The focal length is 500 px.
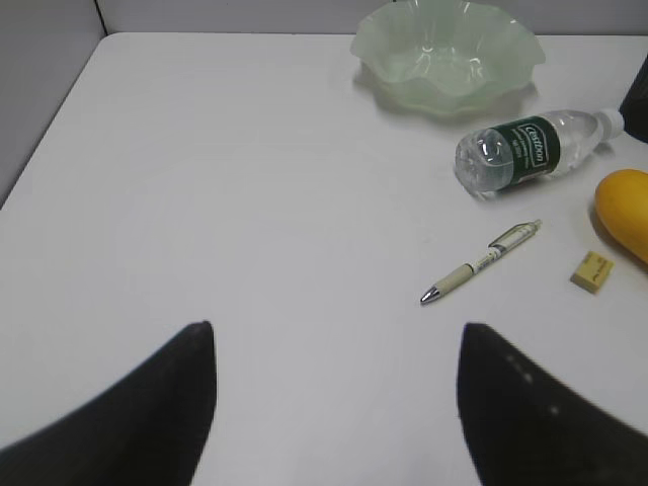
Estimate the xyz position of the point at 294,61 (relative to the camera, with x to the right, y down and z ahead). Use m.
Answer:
(-0.039, -0.211, 0.646)

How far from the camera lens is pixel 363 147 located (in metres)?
0.534

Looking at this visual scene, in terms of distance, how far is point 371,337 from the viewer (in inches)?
15.16

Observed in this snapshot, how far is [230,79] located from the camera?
2.027 feet

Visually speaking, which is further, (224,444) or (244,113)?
(244,113)

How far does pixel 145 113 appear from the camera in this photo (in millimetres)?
572

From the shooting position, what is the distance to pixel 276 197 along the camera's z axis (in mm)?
484

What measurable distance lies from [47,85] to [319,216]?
13.81 inches

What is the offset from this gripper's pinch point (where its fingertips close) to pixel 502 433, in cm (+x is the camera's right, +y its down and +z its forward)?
(3.1, 0.7, -2.7)

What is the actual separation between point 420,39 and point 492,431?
61.1 centimetres

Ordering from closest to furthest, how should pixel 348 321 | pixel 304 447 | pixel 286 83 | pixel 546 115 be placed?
pixel 304 447
pixel 348 321
pixel 546 115
pixel 286 83

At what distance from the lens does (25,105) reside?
52.2cm

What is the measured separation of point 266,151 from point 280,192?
0.212 ft

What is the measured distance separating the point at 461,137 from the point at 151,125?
34.3 cm

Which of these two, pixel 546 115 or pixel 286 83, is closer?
pixel 546 115

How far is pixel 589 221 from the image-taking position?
18.25 inches

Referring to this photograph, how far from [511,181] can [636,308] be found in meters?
0.145

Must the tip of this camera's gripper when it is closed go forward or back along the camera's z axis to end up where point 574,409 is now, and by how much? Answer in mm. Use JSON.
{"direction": "back", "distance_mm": 40}

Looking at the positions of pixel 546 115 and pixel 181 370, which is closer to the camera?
pixel 181 370

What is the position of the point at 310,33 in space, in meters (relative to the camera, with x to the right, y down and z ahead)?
(-0.019, -0.263, 0.690)

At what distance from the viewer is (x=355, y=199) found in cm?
48.2

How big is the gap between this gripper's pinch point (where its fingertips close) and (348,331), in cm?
27.3

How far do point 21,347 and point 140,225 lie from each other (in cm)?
13.6

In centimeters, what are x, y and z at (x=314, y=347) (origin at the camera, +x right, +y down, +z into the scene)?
(-0.7, 9.4, 37.9)

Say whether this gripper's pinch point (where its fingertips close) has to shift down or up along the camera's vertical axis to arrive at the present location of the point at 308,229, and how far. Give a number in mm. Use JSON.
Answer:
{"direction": "up", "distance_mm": 27}

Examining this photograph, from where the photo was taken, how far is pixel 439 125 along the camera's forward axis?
0.558 meters

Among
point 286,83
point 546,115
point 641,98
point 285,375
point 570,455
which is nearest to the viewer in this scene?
point 570,455
